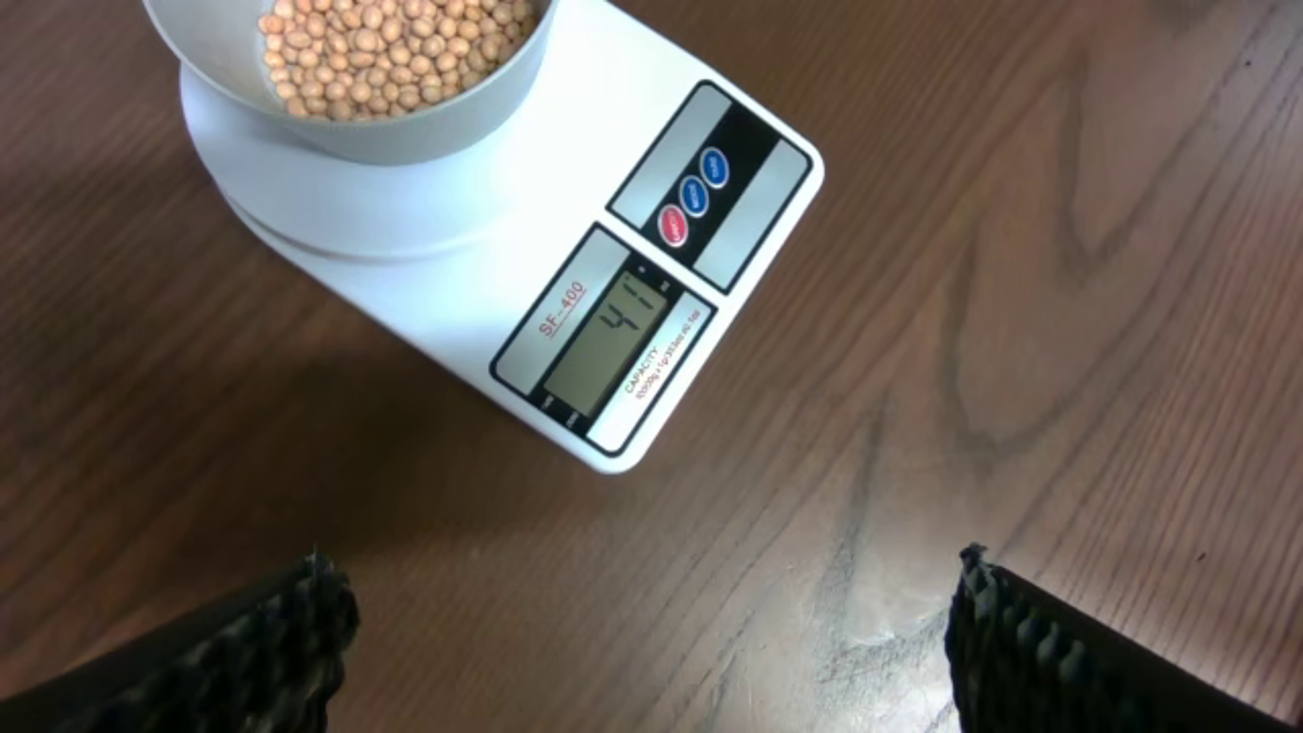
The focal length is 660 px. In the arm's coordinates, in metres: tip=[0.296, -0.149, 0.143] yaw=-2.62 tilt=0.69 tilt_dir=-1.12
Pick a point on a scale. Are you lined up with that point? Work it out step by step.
Scale: pixel (558, 253)
Where the gripper would land, going straight down: (628, 553)
Offset right in the image: about -0.027 m
Offset up in the image: about 0.103 m
Image right, in the arm's axes = (cos(yaw), sin(yaw)) = (cos(-2.62), sin(-2.62)) = (-0.867, -0.498)
Image up, in the arm's axes = (-sin(yaw), cos(yaw)) = (0.498, -0.867)
Move = offset right * image right + offset up * image up = -0.027 * (-0.867, -0.498) + 0.103 * (0.498, -0.867) = (0.075, -0.076) m
Goal = tip + move = (0.296, -0.149) + (0.075, -0.076) = (0.371, -0.225) m
Length of the move = sqrt(0.075^2 + (-0.076)^2) = 0.107 m
Lined up (within 0.02 m)? 0.107 >= 0.02, so no
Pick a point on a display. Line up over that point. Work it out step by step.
Display: pixel (617, 328)
Where the gripper would land, going straight down: (628, 553)
Offset right in the image: about -0.006 m
Offset up in the image: about 0.078 m
Image right, in the arm's axes = (cos(yaw), sin(yaw)) = (cos(-2.62), sin(-2.62)) = (-0.867, -0.498)
Image up, in the arm's axes = (-sin(yaw), cos(yaw)) = (0.498, -0.867)
Move = offset right * image right + offset up * image up = -0.006 * (-0.867, -0.498) + 0.078 * (0.498, -0.867) = (0.044, -0.065) m
Goal = tip + move = (0.296, -0.149) + (0.044, -0.065) = (0.340, -0.214) m
Length of the move = sqrt(0.044^2 + (-0.065)^2) = 0.078 m
Lined up already (within 0.02 m)? 0.078 >= 0.02, so no
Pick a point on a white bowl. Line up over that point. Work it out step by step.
White bowl: pixel (210, 31)
Where the gripper would land, going straight down: (628, 553)
Offset right in the image: about -0.125 m
Offset up in the image: about 0.147 m
Image right, in the arm's axes = (cos(yaw), sin(yaw)) = (cos(-2.62), sin(-2.62)) = (-0.867, -0.498)
Image up, in the arm's axes = (-sin(yaw), cos(yaw)) = (0.498, -0.867)
Move = offset right * image right + offset up * image up = -0.125 * (-0.867, -0.498) + 0.147 * (0.498, -0.867) = (0.182, -0.065) m
Goal = tip + move = (0.296, -0.149) + (0.182, -0.065) = (0.478, -0.214) m
Length of the move = sqrt(0.182^2 + (-0.065)^2) = 0.193 m
Lined up already (within 0.02 m)? 0.193 >= 0.02, so no
